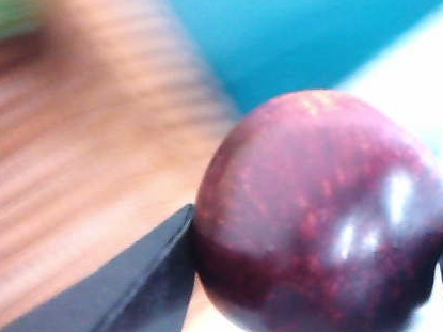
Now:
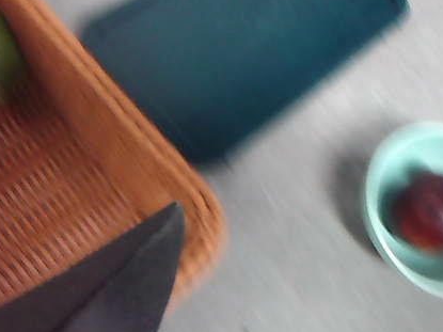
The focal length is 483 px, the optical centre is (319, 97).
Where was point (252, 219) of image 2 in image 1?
hidden
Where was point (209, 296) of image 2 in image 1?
hidden
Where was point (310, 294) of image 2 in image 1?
hidden
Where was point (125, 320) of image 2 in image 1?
on the gripper
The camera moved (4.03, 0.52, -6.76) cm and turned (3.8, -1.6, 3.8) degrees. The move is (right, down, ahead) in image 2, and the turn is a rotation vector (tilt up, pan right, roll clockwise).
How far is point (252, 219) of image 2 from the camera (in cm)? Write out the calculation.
Match in image 1: hidden, so can't triangulate
Depth ≈ 36.5 cm
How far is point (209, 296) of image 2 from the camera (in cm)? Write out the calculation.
Match in image 1: hidden, so can't triangulate
Depth ≈ 33.7 cm
